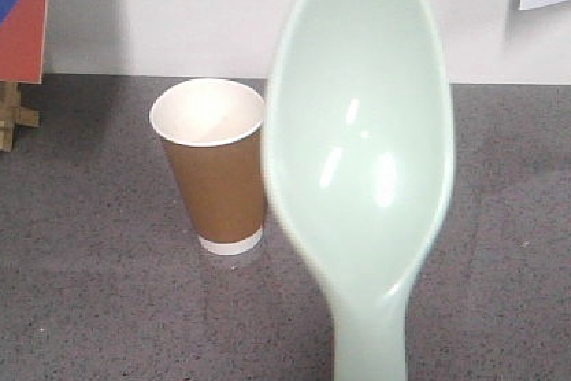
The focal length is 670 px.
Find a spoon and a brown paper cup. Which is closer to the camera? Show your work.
Spoon: pixel (358, 144), depth ≈ 14.5 cm
Brown paper cup: pixel (206, 119), depth ≈ 56.6 cm
Comparison: 14.5 < 56.6
Closer to the camera: spoon
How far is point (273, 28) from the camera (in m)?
0.748
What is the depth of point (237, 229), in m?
0.575
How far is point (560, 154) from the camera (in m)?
0.711
